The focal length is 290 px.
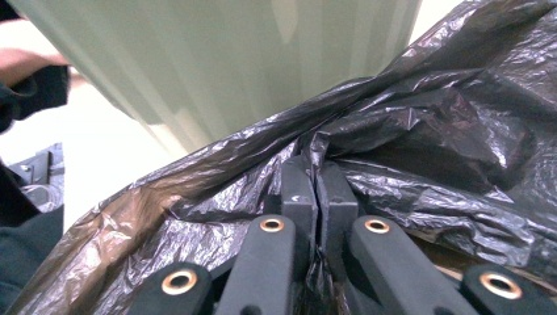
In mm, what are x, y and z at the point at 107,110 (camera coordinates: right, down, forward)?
(-185, -50, 307)

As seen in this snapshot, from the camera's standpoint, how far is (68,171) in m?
0.26

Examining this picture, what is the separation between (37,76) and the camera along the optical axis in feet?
1.13

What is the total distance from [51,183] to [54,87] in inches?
41.77

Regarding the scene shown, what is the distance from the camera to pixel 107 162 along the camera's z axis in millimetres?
261

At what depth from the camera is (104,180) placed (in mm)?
247

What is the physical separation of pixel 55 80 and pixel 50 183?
107.1 cm

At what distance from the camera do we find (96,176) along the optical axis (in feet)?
0.82

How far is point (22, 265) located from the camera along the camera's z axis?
0.968 feet

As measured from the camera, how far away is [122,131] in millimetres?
283

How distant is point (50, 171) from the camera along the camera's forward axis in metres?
1.21

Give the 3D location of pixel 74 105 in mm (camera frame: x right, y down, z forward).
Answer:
(-231, -59, 321)

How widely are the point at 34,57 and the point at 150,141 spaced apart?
0.19m

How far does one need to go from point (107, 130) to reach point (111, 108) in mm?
36
